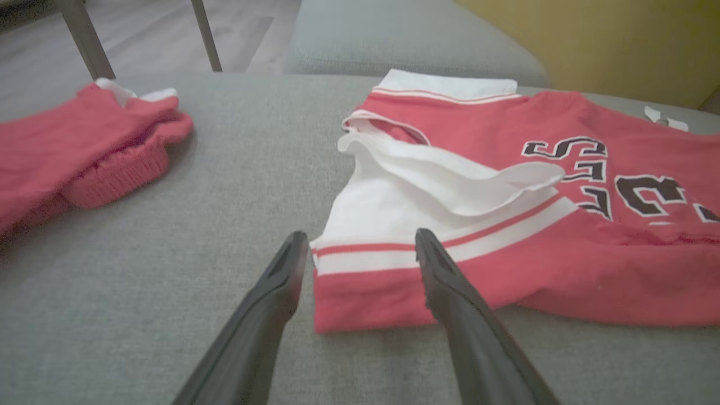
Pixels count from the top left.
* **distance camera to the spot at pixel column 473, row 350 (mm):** 63
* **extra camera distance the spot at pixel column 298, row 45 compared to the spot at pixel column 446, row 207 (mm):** 390
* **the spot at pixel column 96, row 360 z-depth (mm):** 112
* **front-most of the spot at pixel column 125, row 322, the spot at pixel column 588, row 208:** spot at pixel column 125, row 322
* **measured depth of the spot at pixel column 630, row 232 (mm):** 158
